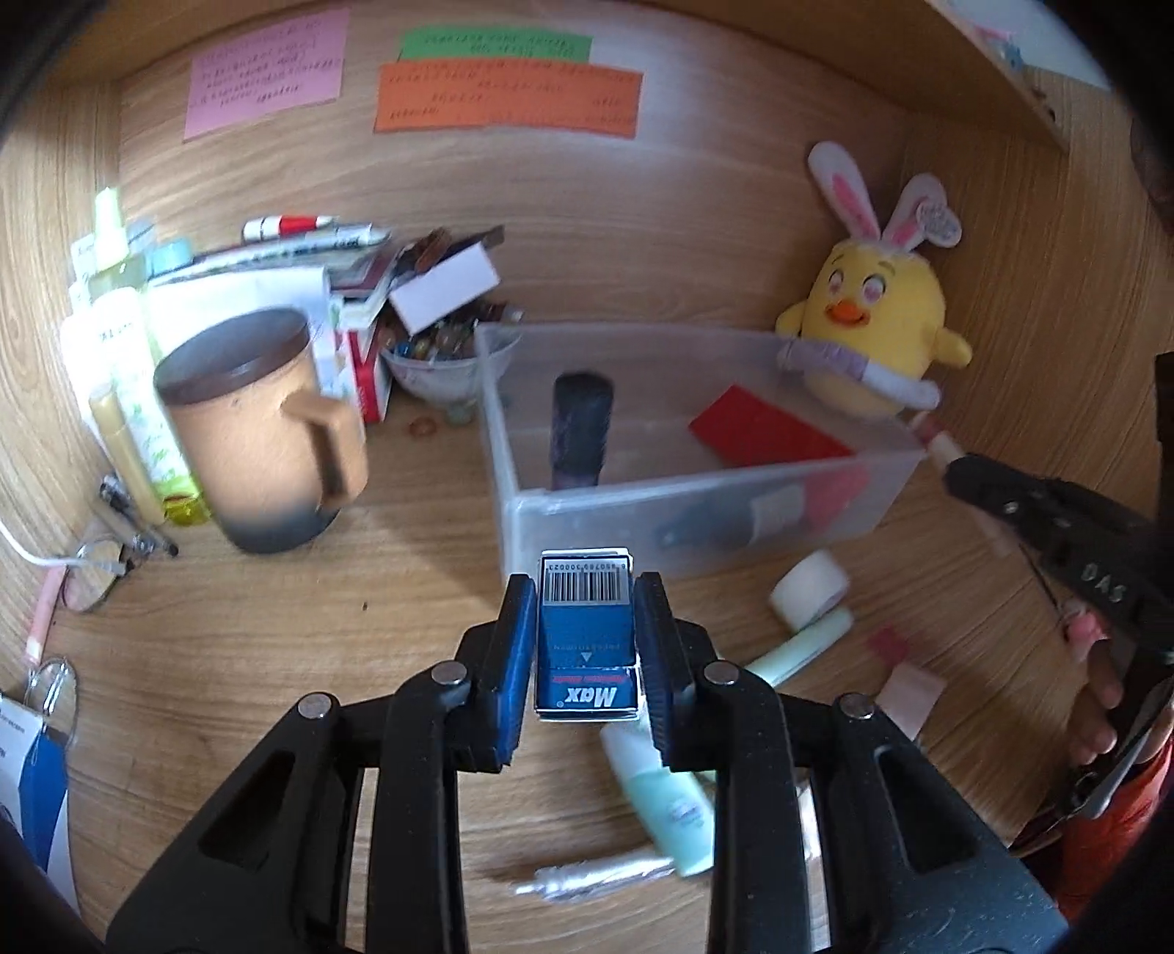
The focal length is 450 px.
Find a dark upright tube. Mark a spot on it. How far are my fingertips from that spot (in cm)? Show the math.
Where the fingertips would meet: at (586, 592), depth ≈ 13.1 cm
Dark upright tube: at (582, 430), depth ≈ 19.3 cm
Ahead = object depth − fingertip depth = 19.3 − 13.1 = 6.2 cm
Right of the fingertips ≈ -0.2 cm
Down from the fingertips ≈ -5.4 cm
Distance = √(ahead² + right² + down²) = √(6.2² + (-0.2)² + (-5.4)²) = 8.2 cm
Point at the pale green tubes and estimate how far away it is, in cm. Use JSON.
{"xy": [800, 650], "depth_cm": 18.5}
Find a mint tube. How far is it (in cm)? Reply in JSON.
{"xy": [665, 804], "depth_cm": 12.5}
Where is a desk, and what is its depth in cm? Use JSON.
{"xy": [257, 661], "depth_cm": 15.9}
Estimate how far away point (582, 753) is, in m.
0.157
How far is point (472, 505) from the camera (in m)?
0.258
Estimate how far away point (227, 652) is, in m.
0.158
